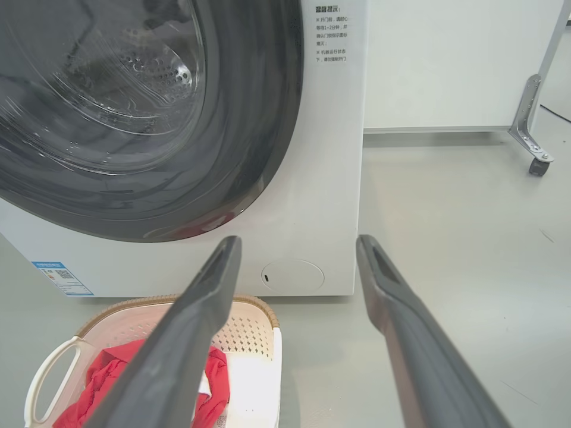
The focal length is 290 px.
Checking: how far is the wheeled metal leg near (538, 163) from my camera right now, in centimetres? The camera is 77.9 cm from the wheeled metal leg near (538, 163).
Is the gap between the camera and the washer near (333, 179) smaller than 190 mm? no
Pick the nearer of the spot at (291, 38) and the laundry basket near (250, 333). The closer one is the spot at (291, 38).
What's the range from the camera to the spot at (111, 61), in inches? Roughly 14.5 in.
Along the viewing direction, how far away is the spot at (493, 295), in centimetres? That's 51.8 cm.
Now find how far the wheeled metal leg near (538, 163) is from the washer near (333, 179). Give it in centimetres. That's roughly 77.7 cm.
